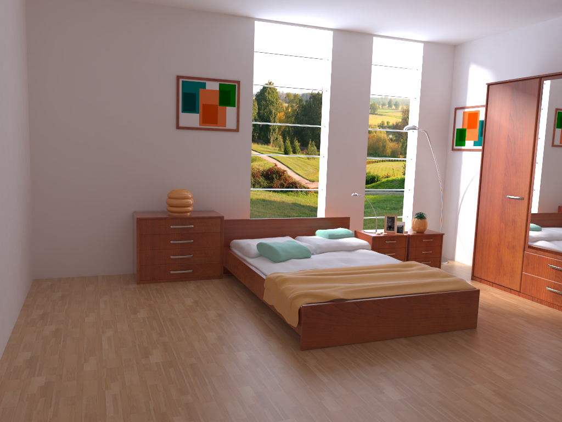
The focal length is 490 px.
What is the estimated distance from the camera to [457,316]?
3.54 meters

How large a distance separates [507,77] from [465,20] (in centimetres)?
84

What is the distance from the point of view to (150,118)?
472 cm

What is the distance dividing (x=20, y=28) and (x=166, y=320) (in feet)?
8.52

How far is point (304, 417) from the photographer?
2.33m

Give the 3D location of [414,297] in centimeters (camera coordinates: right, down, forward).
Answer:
(92, 60, 338)

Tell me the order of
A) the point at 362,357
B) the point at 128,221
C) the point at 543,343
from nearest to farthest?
1. the point at 362,357
2. the point at 543,343
3. the point at 128,221

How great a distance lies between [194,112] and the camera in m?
4.86

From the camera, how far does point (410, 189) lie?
6001mm

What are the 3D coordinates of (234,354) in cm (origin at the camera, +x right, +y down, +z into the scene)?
(-29, 89, 302)

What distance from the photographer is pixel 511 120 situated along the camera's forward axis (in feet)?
14.9

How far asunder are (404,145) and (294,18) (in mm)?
3430

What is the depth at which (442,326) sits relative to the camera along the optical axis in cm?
350

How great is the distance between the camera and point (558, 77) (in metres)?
4.09

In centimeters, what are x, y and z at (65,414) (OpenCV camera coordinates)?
(-101, 95, 229)

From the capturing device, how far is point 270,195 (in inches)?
295

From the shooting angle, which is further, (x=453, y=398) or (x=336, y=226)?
(x=336, y=226)

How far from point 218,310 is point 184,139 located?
1872mm

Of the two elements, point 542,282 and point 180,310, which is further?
point 542,282

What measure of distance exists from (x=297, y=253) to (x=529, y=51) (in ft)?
10.3

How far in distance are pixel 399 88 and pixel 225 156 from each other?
12.4 feet

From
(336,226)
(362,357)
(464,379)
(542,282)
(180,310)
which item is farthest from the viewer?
(336,226)

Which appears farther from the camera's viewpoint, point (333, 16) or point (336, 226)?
point (336, 226)
